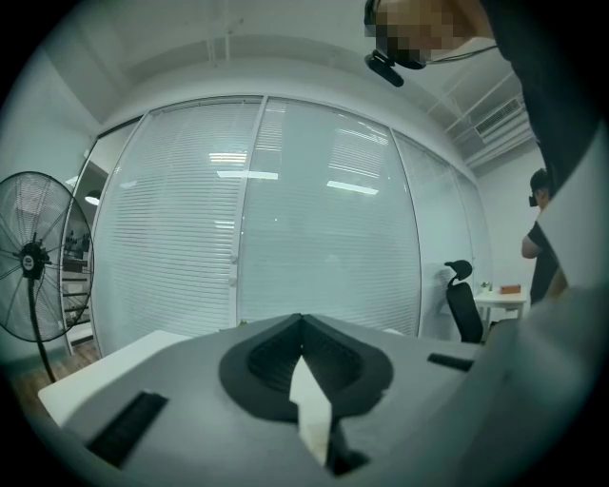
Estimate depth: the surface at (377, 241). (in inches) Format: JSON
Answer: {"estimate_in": 28.7}
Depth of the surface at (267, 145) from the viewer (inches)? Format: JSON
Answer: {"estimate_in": 26.8}
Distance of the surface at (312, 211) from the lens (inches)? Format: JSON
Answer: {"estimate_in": 26.6}
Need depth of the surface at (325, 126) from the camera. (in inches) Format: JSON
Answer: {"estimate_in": 30.9}
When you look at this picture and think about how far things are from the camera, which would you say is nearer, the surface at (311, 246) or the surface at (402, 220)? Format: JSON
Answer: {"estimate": "surface at (311, 246)"}
